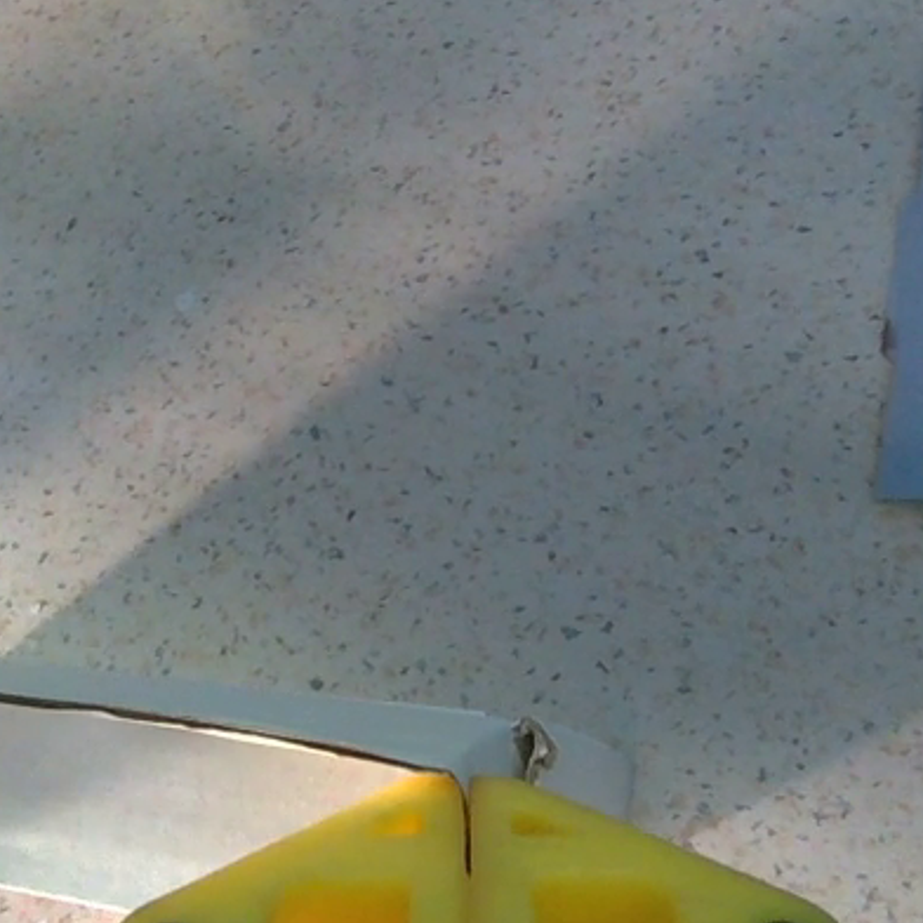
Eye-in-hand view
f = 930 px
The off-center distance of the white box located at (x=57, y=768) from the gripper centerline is 53mm left.
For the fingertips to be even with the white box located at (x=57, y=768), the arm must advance 21mm.
